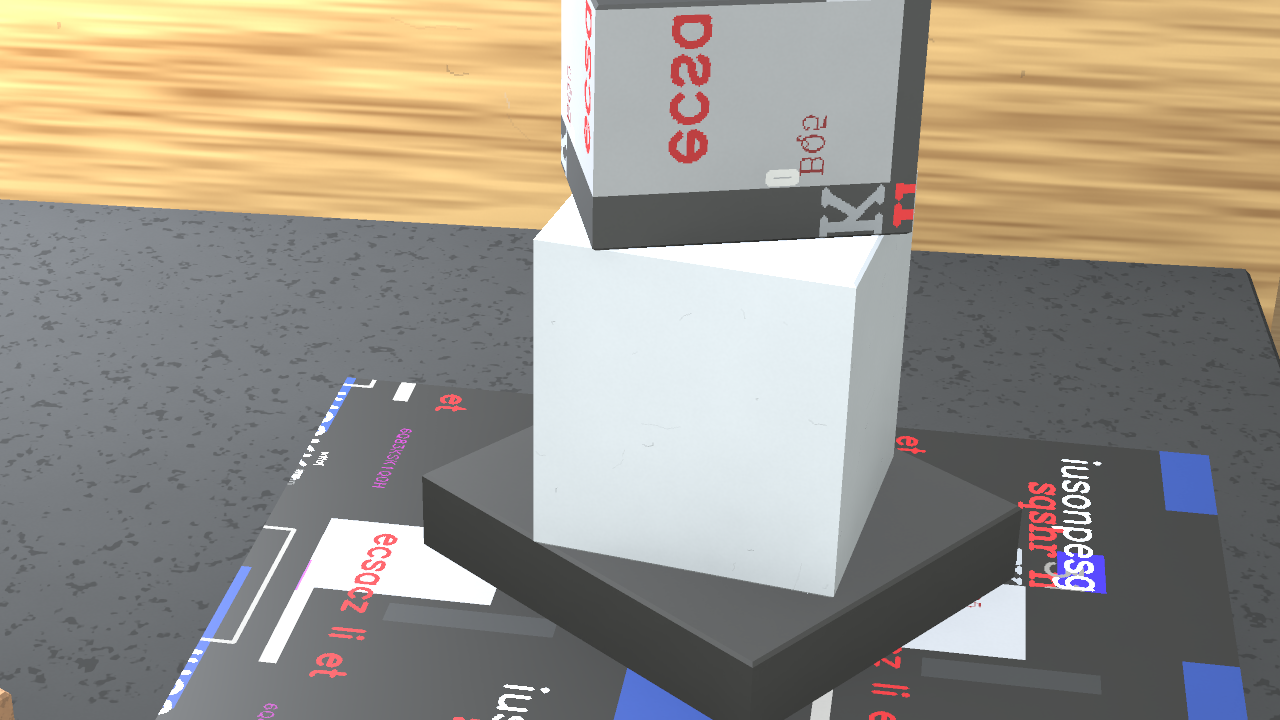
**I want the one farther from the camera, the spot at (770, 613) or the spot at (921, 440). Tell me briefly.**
The spot at (921, 440) is further.

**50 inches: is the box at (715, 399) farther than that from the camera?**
no

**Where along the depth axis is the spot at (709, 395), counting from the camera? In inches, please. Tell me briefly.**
Close to 19.2 inches.

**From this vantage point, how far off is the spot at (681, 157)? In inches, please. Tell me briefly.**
That's 18.5 inches.

